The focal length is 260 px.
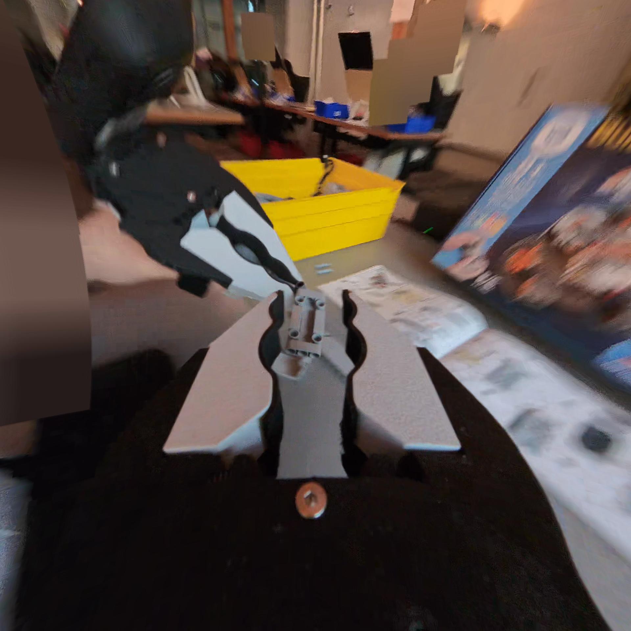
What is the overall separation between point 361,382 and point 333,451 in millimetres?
156

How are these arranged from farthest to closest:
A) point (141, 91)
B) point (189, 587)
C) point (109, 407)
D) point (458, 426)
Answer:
point (109, 407) → point (141, 91) → point (458, 426) → point (189, 587)

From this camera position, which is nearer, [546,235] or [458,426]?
[458,426]

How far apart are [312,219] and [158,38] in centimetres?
29.5

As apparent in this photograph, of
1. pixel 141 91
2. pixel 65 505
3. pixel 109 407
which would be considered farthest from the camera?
pixel 109 407

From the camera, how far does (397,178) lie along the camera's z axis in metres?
2.345

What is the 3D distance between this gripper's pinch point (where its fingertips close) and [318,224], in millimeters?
281

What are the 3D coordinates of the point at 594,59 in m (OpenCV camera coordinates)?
(4.865, -4.458, 4.619)

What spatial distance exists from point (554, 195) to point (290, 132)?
13.926ft

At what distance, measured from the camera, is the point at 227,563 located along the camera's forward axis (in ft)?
0.140

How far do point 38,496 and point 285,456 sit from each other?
5.97 inches

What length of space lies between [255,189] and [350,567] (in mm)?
565

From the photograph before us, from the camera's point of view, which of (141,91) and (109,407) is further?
(109,407)

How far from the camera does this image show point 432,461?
0.198 feet

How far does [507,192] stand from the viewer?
342mm

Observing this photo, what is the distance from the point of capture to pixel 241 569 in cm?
4.2

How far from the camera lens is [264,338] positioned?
0.099m

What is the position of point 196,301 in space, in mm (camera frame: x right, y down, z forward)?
(-153, -18, 340)

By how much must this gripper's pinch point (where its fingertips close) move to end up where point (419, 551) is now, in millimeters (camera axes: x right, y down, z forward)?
(19, 52, -109)

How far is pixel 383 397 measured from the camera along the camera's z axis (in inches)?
2.95

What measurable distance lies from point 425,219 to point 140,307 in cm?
52.1

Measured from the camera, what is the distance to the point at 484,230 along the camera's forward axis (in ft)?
1.164

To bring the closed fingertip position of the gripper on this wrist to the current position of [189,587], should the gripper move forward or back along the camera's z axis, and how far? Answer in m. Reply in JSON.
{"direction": "back", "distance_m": 0.113}

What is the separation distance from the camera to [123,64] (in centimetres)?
10.1

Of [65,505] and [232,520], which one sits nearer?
[232,520]

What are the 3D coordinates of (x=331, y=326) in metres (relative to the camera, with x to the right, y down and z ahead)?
(0.020, 0.013, 0.319)

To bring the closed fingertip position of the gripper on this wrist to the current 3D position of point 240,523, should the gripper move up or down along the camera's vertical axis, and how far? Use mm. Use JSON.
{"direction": "down", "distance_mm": 50}
